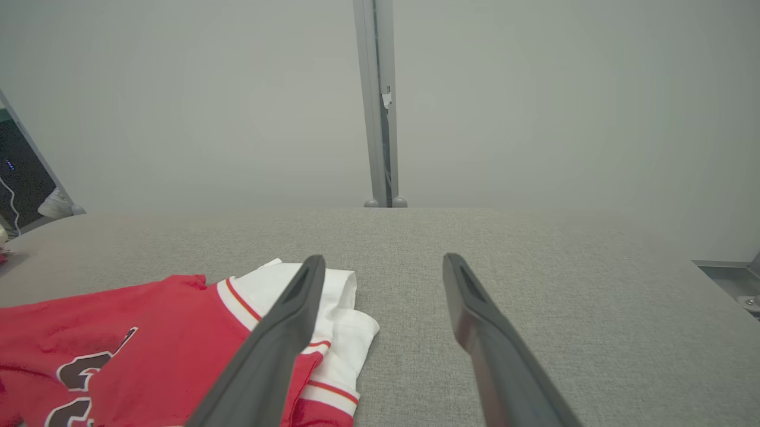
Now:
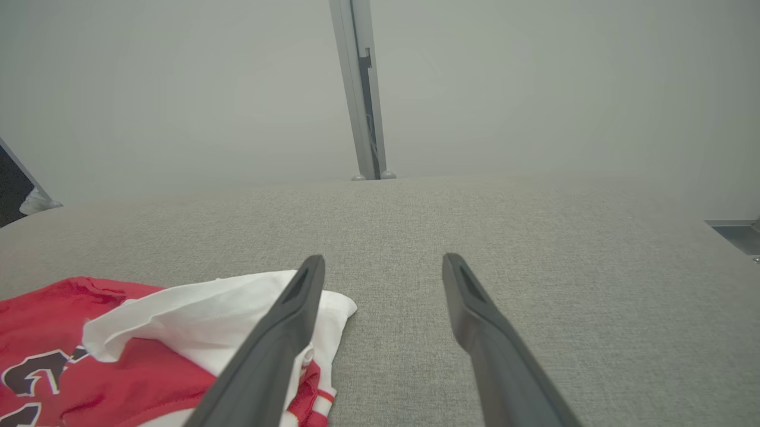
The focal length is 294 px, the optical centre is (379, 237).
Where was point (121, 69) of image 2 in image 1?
[158, 89]
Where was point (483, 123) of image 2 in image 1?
[492, 158]
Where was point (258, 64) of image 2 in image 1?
[287, 94]
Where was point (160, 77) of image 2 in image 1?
[194, 99]
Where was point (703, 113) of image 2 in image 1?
[700, 160]
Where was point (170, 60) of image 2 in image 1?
[205, 84]
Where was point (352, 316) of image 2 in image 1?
[376, 335]
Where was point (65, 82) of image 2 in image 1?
[102, 97]
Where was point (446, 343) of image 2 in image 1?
[459, 363]
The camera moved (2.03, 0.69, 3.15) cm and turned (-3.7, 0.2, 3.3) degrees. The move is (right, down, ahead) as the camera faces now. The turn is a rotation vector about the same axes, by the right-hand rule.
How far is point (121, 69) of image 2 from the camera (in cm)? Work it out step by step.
Same point in image 1: (158, 89)
Lens distortion: too large to triangulate
Depth ≈ 61.7 cm
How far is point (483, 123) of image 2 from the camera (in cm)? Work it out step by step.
Same point in image 1: (492, 158)
Lens distortion: small
Without the rotation = (492, 158) rotated by (3.7, -0.2, -3.3) degrees = (488, 131)
Parallax in y = 131 − 123 = 8 px, too small to triangulate
Depth ≈ 63.1 cm
